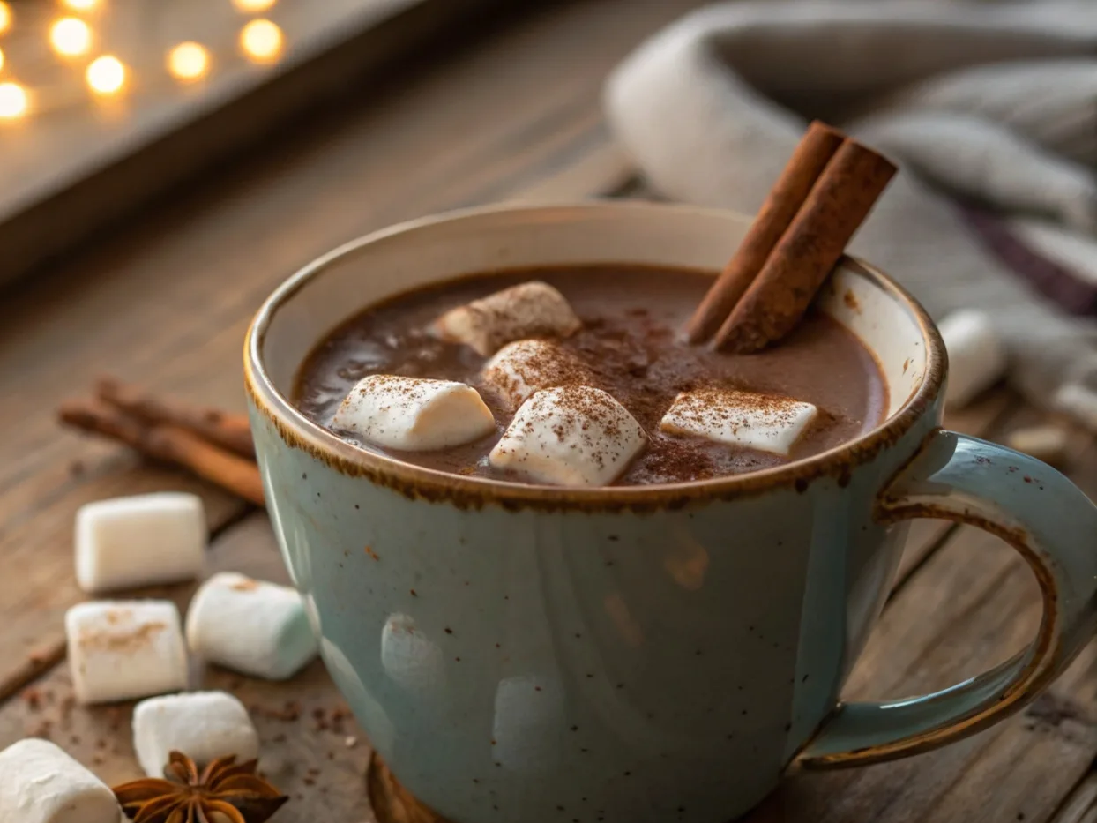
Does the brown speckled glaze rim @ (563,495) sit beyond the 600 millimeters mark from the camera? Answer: Nope.
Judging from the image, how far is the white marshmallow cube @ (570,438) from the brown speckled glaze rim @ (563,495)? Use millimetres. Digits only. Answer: 20
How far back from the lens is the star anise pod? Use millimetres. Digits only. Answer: 362
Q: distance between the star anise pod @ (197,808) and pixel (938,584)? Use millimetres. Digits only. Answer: 144
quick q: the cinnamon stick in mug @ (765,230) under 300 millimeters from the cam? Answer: Nope.
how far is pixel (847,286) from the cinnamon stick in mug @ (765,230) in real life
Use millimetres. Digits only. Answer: 17
